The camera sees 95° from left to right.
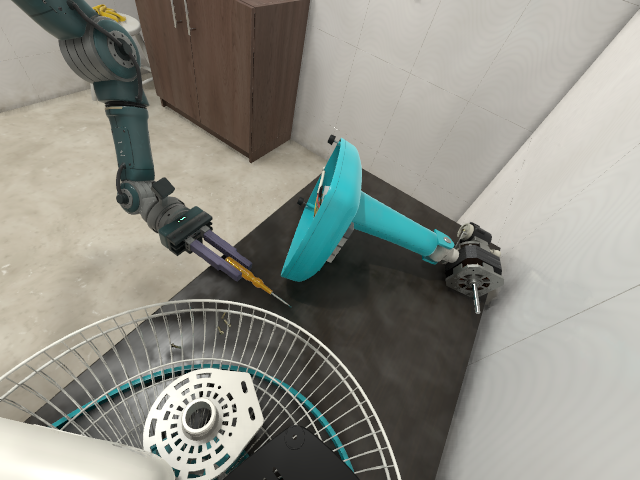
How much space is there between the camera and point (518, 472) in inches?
11.44

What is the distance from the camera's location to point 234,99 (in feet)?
5.12

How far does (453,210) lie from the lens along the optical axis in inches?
66.91

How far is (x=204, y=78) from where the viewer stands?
5.221 feet

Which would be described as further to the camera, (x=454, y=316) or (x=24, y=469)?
(x=454, y=316)

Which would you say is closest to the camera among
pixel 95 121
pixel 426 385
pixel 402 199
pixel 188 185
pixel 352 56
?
pixel 426 385

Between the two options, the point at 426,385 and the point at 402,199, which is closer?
the point at 426,385

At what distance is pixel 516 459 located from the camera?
0.992 ft

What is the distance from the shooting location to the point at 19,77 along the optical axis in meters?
1.64

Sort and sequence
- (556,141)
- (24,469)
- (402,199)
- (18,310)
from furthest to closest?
(18,310) > (556,141) > (402,199) > (24,469)

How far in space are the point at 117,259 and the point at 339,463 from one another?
1.33m

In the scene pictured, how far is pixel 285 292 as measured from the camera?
50.8 cm

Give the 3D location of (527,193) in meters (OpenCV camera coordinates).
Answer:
(0.577, -0.129, 0.819)

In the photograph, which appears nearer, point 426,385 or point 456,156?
point 426,385

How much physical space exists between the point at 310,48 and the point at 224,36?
0.47 metres

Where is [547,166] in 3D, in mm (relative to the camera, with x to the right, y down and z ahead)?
(621, -200, 803)

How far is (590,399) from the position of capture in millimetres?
268

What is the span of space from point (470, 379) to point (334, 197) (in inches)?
14.99

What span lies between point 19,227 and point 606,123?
2016 mm

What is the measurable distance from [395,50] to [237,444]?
1.60 meters

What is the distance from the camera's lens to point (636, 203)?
376 mm

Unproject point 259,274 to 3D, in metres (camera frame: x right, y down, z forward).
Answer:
(-0.107, 0.061, 0.519)

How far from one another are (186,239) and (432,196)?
1535mm
